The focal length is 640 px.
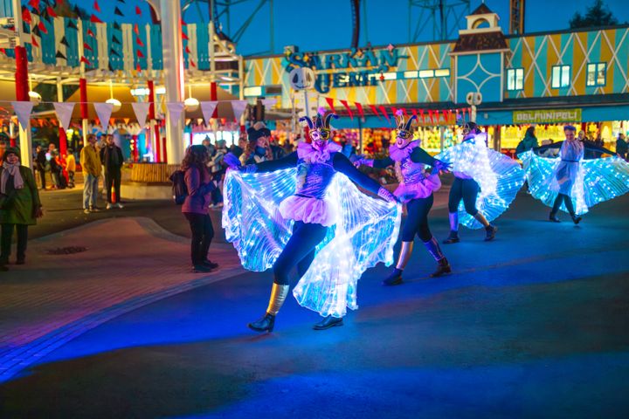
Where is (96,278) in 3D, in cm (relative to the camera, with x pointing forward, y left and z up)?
(857, 294, -94)

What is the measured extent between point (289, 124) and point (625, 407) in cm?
3407

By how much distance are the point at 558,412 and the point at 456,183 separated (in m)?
6.84

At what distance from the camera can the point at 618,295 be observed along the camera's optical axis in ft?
23.3

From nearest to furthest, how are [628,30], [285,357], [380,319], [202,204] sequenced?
1. [285,357]
2. [380,319]
3. [202,204]
4. [628,30]

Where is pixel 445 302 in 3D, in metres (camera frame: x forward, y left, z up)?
(7.01, -1.45, -1.03)

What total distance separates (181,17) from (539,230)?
12470 mm

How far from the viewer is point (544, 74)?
33219mm

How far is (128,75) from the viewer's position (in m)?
24.4

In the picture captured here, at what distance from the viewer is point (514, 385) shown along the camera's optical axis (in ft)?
15.1

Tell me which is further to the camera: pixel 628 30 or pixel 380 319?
pixel 628 30

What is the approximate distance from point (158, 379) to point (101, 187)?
68.3 feet

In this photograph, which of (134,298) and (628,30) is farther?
(628,30)

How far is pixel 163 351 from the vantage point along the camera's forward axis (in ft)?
18.2

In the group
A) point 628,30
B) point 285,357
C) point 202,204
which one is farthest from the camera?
point 628,30

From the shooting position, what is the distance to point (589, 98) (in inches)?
1265

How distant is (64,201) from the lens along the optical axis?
1902 centimetres

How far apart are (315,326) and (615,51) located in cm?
3139

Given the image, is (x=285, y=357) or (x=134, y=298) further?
(x=134, y=298)

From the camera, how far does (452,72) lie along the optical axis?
34844mm

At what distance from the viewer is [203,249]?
9.07 metres

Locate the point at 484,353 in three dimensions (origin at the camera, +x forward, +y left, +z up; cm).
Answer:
(530, -142, -120)

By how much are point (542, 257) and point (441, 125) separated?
83.6ft
